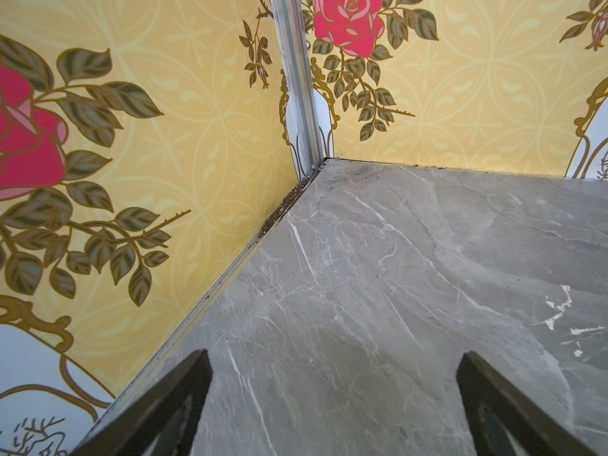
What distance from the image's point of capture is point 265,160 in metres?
0.452

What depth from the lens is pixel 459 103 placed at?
0.401 m

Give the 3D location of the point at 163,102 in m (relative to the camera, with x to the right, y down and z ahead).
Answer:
(-0.156, -0.132, 0.301)

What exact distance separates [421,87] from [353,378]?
430 mm

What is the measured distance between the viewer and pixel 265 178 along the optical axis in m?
0.463

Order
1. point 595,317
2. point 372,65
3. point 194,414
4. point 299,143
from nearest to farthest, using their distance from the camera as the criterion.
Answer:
point 194,414, point 595,317, point 372,65, point 299,143

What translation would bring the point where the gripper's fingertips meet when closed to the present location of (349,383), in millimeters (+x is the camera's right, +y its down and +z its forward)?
(31, 82, 132)

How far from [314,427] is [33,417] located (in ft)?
0.826

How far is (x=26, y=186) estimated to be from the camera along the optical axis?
0.227 m

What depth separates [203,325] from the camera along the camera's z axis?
1.007 feet

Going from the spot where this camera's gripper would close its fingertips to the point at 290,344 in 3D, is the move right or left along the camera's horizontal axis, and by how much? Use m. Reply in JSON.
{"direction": "left", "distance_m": 0.023}

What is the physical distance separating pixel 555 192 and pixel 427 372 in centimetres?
33.6

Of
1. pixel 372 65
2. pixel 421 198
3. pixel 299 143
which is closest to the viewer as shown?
pixel 421 198

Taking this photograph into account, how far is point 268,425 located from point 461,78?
0.500 meters

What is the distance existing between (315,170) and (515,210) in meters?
0.367

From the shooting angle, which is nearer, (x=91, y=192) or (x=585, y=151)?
(x=91, y=192)

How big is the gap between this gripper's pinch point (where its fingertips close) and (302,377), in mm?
167

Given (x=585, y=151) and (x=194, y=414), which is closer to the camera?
(x=194, y=414)

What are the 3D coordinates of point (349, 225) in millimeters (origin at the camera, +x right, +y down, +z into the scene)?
(70, -4, 383)

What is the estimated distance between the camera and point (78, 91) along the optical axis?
0.241m

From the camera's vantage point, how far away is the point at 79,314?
0.892ft

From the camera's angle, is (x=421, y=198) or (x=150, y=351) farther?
(x=421, y=198)

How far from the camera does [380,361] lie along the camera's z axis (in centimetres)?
23.5

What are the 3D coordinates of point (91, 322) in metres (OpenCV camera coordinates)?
(-0.210, 0.088, 0.281)

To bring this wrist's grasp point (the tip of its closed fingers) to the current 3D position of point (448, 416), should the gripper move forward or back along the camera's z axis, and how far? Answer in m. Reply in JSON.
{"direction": "forward", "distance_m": 0.097}

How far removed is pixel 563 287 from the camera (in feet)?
0.791

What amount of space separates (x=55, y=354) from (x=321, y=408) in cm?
24.7
